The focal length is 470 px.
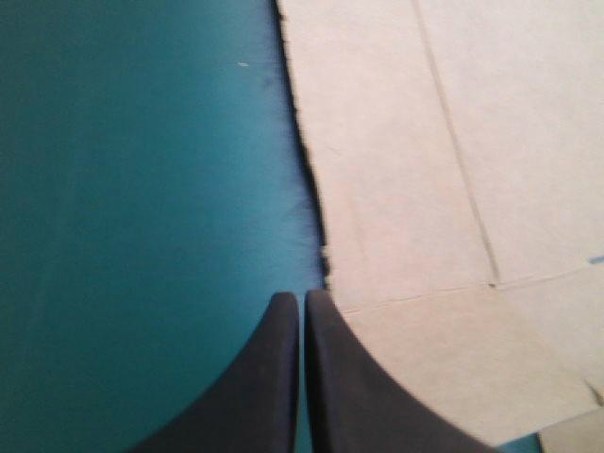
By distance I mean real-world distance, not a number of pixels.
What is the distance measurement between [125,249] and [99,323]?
0.144ft

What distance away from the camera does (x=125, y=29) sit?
0.335 metres

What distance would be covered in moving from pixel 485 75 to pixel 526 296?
0.151 meters

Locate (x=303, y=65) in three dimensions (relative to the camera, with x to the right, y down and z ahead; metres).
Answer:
(0.004, -0.097, 0.327)

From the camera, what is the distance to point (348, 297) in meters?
0.275

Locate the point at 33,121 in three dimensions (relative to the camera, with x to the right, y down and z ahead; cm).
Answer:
(-17.3, -5.4, 30.8)

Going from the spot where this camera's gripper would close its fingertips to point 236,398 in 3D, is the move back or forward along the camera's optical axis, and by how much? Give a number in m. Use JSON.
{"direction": "back", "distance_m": 0.048}

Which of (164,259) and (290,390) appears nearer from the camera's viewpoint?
(290,390)

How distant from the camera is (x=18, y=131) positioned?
1.001 ft

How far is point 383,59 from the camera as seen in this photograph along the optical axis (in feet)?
1.081

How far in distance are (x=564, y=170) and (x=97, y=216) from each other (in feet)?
0.969

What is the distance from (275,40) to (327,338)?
282mm

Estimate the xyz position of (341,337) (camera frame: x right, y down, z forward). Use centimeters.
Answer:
(0.8, 2.6, 9.2)

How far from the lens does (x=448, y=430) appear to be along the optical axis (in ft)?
0.205

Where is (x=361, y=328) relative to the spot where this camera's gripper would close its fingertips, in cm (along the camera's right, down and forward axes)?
(3.5, 4.1, 14.8)

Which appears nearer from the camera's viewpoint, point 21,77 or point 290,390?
point 290,390

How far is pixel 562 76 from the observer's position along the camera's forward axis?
32.5 centimetres

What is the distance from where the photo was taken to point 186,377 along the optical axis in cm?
26.0

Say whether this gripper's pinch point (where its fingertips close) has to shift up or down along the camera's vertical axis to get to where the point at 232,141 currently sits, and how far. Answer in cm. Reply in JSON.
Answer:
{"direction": "up", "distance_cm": 7.3}

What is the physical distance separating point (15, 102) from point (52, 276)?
12.4 centimetres

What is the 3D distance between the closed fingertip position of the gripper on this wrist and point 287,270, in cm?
16.0

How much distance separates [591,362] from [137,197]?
28.3cm

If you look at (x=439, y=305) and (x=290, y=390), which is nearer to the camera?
(x=290, y=390)

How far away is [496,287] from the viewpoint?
0.913ft

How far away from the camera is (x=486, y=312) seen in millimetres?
273
